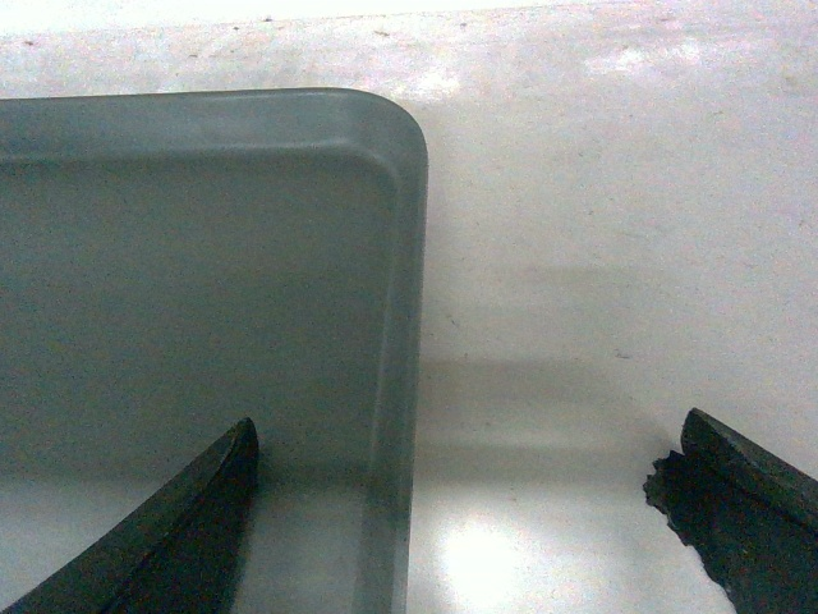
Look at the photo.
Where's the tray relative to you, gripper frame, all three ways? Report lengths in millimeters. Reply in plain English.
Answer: Roughly 65 millimeters to the left, 17 millimeters up and 50 millimeters forward.
